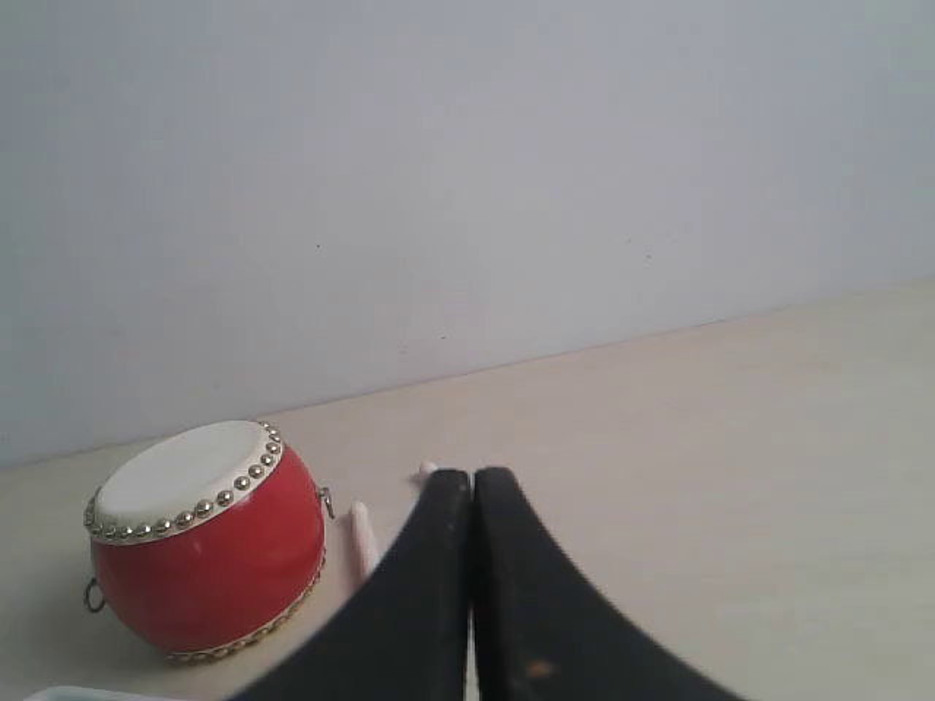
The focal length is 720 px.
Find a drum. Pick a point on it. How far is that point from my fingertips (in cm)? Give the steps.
Where the fingertips would meet: at (474, 524), depth ≈ 12.0 cm
Drum: at (206, 548), depth ≈ 41.2 cm
Forward = object depth − fingertip depth = 41.2 − 12.0 = 29.2 cm
Right of the fingertips ≈ -14.8 cm
Down from the fingertips ≈ 9.5 cm
Total distance = √(forward² + right² + down²) = √(29.2² + (-14.8)² + 9.5²) = 34.1 cm
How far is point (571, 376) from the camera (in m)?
0.664
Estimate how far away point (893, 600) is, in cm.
35.7
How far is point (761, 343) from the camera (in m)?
0.633
